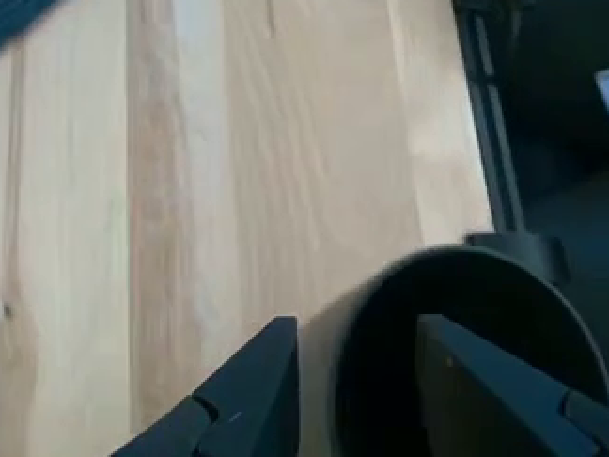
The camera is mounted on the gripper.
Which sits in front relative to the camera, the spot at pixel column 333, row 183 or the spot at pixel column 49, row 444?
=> spot at pixel column 49, row 444
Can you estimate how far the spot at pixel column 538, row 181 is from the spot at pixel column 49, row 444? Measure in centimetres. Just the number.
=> 65.5
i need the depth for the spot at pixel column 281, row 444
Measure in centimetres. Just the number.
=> 7.9
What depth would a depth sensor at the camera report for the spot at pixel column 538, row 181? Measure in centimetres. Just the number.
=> 73.6
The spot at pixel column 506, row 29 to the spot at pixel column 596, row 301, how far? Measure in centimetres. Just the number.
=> 36.3
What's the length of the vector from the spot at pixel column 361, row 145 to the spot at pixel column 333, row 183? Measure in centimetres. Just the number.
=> 2.7
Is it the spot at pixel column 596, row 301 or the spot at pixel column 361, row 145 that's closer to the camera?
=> spot at pixel column 361, row 145
